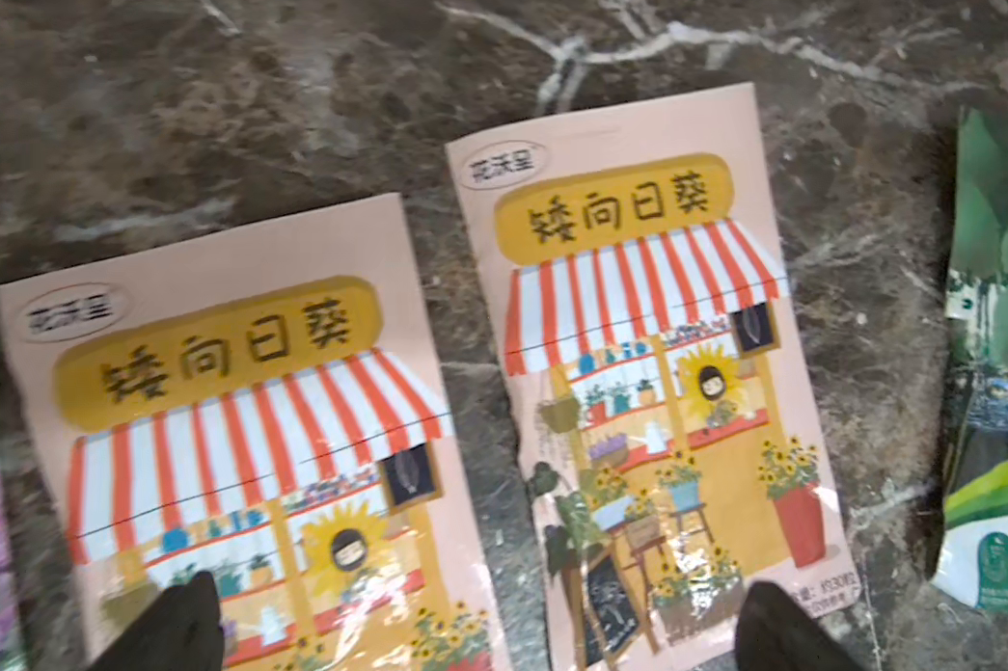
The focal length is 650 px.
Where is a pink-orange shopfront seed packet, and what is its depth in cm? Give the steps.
Location: (223, 365)
Endpoints: (79, 593), (469, 499)
Apparent size = sqrt((469 - 79)^2 + (593 - 499)^2) = 401 px
Physical size ≈ 10.6 cm
Depth = focal length * physical size / apparent size = 650 * 10.6 / 401 = 17.2 cm
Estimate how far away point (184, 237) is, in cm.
18.8
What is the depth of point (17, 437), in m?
0.173
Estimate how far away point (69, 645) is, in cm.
17.1
